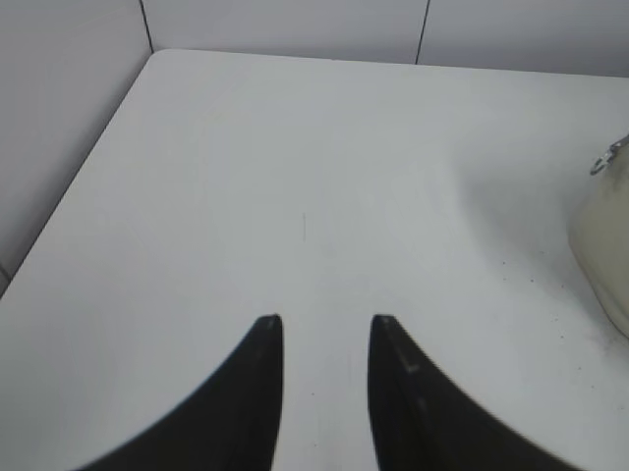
Query: Of the two, point <43, 155> and point <113, 312>, which is closest to the camera?
Result: Point <113, 312>
Query: Now determine: point <428, 50> or point <444, 382>, which is farther from the camera?
Result: Point <428, 50>
Query: What distance separates point <6, 296> from the camera?
Result: 41.5cm
